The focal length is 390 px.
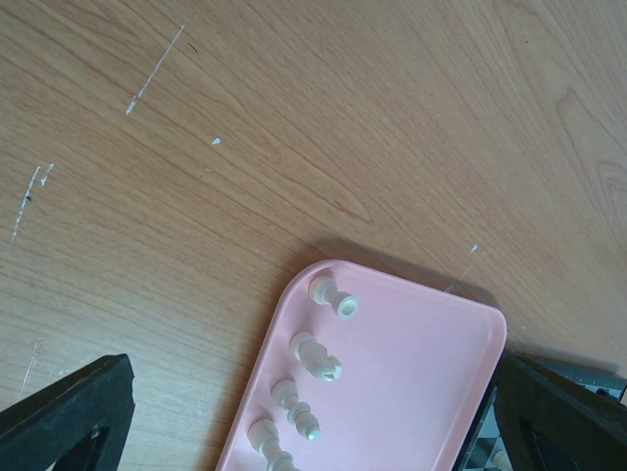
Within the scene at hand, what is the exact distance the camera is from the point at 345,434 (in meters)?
0.282

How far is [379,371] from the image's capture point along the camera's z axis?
282mm

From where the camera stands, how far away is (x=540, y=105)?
30.0 centimetres

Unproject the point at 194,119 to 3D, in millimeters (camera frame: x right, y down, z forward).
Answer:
(-56, -55, 184)

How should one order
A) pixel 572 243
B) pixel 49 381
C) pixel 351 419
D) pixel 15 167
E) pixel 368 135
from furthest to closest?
pixel 572 243
pixel 351 419
pixel 368 135
pixel 49 381
pixel 15 167

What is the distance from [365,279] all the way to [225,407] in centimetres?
11.4

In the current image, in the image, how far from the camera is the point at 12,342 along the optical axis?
0.169 meters

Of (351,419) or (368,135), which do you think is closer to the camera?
(368,135)

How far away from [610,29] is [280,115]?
0.989 ft

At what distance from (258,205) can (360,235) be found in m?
0.072

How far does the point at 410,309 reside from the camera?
0.923 feet

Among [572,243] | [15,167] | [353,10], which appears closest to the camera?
[15,167]

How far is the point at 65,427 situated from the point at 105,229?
0.123 metres

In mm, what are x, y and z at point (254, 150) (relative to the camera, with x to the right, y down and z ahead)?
(-30, -44, 202)

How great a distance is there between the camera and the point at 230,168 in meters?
0.198

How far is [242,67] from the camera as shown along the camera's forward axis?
0.189m

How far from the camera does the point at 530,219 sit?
0.328 metres

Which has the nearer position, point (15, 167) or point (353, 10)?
point (15, 167)

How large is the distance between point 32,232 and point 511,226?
0.319 meters

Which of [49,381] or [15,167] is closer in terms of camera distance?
[15,167]

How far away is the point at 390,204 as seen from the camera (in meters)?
0.253

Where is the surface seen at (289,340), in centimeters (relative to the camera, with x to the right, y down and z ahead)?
(-1.5, 6.4, 23.7)

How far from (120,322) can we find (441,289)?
0.219 meters
